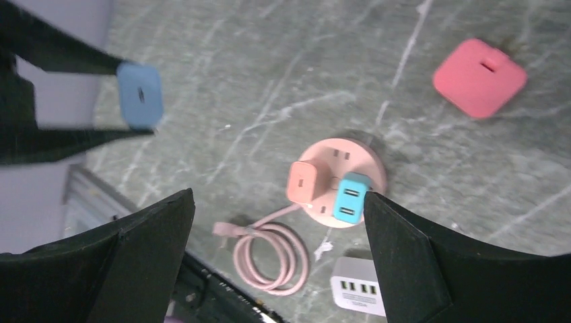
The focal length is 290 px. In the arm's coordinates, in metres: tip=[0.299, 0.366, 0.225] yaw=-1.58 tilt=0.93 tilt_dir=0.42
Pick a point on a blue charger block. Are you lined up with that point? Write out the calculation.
Blue charger block: at (137, 77)
Spot straight below the gripper: (368, 169)
Offset right in the image ≈ -0.117 m
Offset up in the image ≈ 0.074 m
Image right, in the arm's axes = (cos(yaw), sin(yaw)) = (cos(-1.58), sin(-1.58)) = (-0.009, -1.000)
Image up, in the arm's axes = (-sin(yaw), cos(yaw)) = (1.000, -0.009)
Move = offset right × image right + offset up × image up = -0.117 × (-0.009, -1.000) + 0.074 × (1.000, -0.009) = (0.075, 0.116) m
New position = tip + move = (0.299, 0.366) + (0.075, 0.116) = (0.374, 0.482) m
Distance to move = √(0.075² + 0.116²) = 0.138 m
Lined up (within 0.02 m)? 0.138 ≥ 0.02, so no
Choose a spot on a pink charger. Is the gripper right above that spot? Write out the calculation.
Pink charger: at (479, 79)
Spot straight below the gripper: (368, 169)
Offset right in the image ≈ 0.097 m
Offset up in the image ≈ 0.087 m
Image right, in the arm's axes = (cos(yaw), sin(yaw)) = (cos(-1.58), sin(-1.58)) = (-0.009, -1.000)
Image up, in the arm's axes = (-sin(yaw), cos(yaw)) = (1.000, -0.009)
Move = offset right × image right + offset up × image up = 0.097 × (-0.009, -1.000) + 0.087 × (1.000, -0.009) = (0.086, -0.098) m
New position = tip + move = (0.299, 0.366) + (0.086, -0.098) = (0.385, 0.268) m
Distance to move = √(0.086² + (-0.098)²) = 0.130 m
Lined up (within 0.02 m)? 0.130 ≥ 0.02, so no
